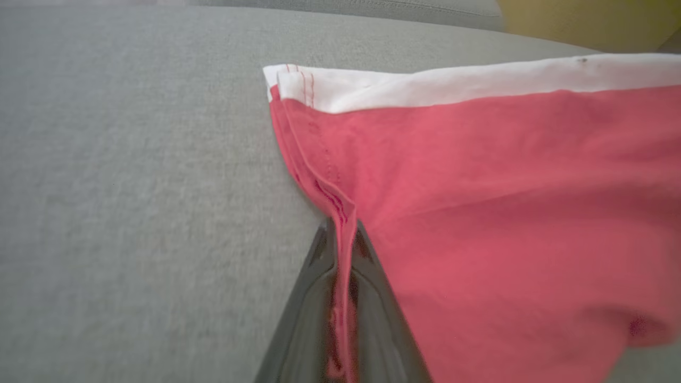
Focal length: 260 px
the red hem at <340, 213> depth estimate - 9.9 centimeters
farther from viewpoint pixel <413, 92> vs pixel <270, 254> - Pixel <413, 92>
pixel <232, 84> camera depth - 14.2 centimeters
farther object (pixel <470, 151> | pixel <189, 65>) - Pixel <189, 65>
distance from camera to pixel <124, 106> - 12.3 centimeters
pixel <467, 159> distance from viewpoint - 12.3 centimeters
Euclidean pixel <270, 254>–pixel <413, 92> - 11.0 centimeters
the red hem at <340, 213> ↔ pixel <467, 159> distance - 7.0 centimeters
